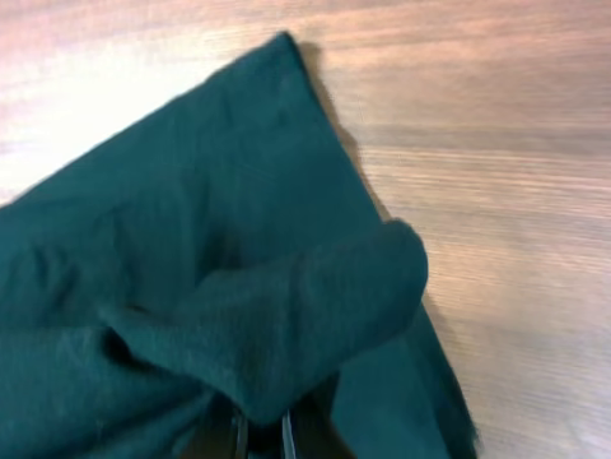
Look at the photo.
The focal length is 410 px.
**How much more remote from the camera is point column 251, row 35 than point column 493, row 306?**
0.067 metres

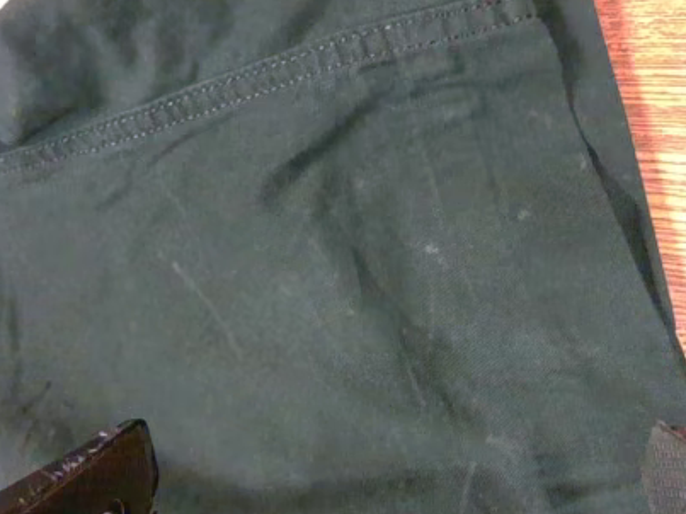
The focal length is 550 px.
**How much more remote from the camera is point column 450, row 63 than point column 663, row 82?**
0.024 metres

